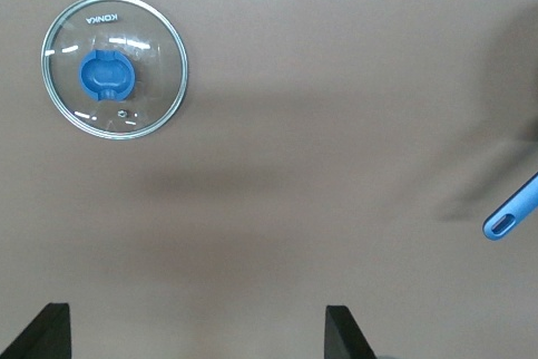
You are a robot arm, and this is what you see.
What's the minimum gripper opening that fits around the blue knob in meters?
0.063 metres.
